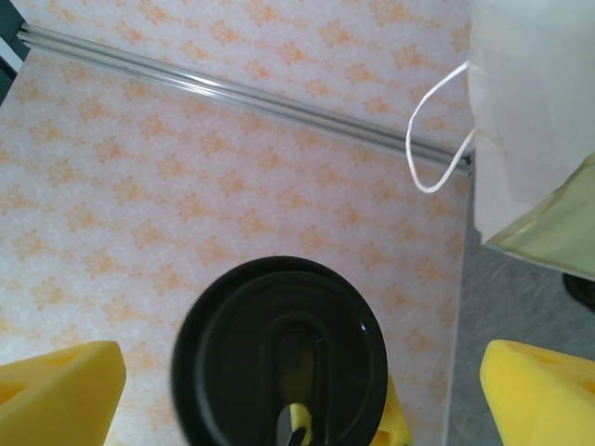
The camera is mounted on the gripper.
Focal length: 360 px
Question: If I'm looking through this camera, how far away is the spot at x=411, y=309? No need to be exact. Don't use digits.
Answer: Seven hundred twenty millimetres

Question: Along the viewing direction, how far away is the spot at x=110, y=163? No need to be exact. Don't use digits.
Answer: Six hundred ninety-eight millimetres

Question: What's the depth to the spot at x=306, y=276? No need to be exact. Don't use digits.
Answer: One hundred forty-two millimetres

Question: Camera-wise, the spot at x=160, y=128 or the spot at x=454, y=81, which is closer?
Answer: The spot at x=454, y=81

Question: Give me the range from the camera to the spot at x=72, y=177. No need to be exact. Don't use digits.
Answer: Six hundred eighty-one millimetres

